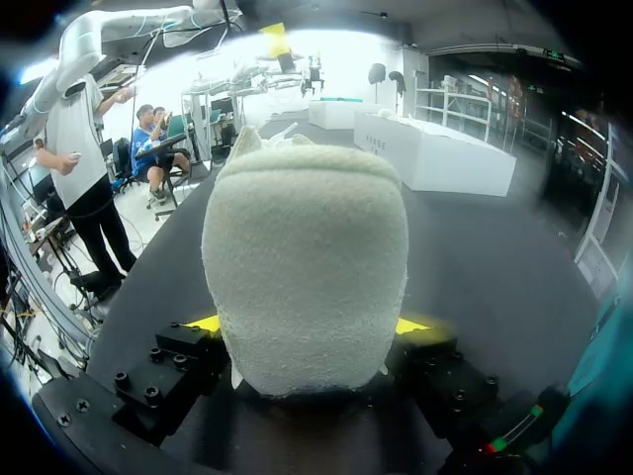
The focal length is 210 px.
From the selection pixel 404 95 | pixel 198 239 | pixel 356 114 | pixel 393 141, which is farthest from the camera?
pixel 404 95

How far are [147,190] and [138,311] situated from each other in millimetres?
3654

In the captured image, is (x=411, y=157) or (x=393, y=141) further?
(x=393, y=141)

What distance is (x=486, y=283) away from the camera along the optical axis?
146 mm

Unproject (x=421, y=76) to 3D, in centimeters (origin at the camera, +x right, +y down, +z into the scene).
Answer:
(254.2, -368.1, 315.0)

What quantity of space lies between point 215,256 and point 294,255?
24 mm

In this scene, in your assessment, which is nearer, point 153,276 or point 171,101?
point 153,276

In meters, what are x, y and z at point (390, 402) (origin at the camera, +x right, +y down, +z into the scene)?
(0.046, 0.094, 0.086)

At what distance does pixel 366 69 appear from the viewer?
3.159m

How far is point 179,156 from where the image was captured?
204.6 cm

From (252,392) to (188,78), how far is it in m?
2.104

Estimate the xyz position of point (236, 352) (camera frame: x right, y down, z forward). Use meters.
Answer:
(-0.027, 0.043, 0.066)

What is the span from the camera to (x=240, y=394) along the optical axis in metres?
0.092

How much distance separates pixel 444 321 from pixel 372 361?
99 millimetres

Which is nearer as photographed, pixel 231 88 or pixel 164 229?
pixel 164 229

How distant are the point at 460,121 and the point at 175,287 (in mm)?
4431

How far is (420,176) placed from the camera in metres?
0.290

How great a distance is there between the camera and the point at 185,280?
16.8 centimetres

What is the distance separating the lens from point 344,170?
52 millimetres

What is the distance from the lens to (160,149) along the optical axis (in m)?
1.446

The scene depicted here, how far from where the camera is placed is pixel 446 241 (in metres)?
0.200

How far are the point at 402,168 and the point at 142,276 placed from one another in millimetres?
410

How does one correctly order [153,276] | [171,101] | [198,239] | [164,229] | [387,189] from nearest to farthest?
[387,189]
[153,276]
[198,239]
[164,229]
[171,101]
